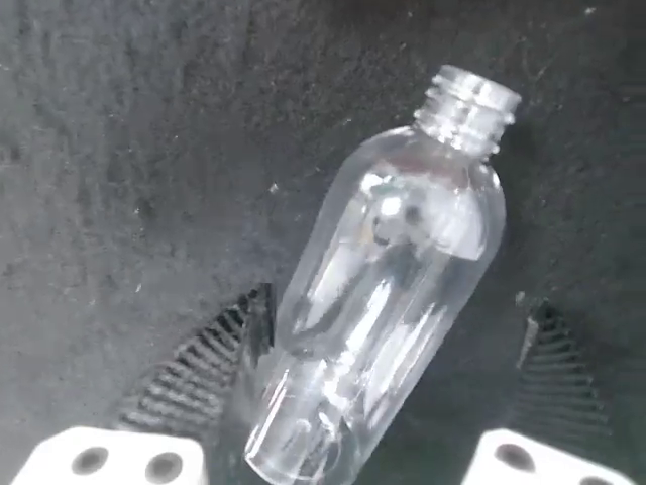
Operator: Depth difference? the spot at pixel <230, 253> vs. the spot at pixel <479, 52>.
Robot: It's 0.037 meters farther away.
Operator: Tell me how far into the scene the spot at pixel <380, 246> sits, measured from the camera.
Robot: Maybe 0.105 meters.
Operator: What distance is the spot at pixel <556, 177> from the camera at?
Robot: Its depth is about 0.118 meters.
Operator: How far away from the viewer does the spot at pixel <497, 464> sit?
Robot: Depth: 0.073 meters.
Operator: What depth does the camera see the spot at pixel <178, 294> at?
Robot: It's 0.161 meters away.
